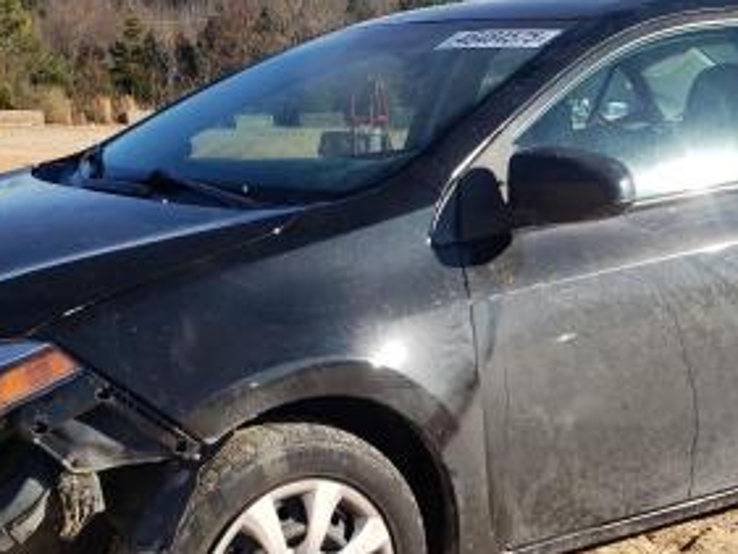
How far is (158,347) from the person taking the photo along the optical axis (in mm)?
2955

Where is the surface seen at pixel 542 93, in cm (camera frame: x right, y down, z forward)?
(46, -48, 363)

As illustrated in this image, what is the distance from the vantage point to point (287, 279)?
124 inches

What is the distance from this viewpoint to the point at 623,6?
158 inches

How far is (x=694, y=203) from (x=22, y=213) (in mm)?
1832

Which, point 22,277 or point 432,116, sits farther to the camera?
point 432,116

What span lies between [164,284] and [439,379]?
0.69 metres

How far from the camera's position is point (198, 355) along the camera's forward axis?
9.74 ft

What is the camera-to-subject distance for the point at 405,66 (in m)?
4.11

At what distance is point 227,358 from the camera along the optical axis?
299cm

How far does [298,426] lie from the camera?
3.10m

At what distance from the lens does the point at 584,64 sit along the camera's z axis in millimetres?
3729

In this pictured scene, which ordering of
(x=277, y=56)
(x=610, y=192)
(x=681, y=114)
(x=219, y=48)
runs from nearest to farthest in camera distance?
(x=610, y=192) → (x=681, y=114) → (x=277, y=56) → (x=219, y=48)

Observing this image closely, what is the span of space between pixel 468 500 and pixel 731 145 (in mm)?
1378

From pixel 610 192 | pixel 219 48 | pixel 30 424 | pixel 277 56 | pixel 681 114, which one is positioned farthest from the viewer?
pixel 219 48

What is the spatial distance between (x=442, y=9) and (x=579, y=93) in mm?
1045

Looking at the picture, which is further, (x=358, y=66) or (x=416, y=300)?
(x=358, y=66)

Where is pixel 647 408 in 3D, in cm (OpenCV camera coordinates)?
(75, 35, 362)

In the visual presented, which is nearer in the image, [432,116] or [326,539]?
[326,539]

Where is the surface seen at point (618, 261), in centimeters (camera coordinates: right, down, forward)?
(65, -4, 359)

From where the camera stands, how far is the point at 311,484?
306 centimetres

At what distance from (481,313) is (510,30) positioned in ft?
3.55

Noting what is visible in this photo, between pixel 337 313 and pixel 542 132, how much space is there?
2.76ft
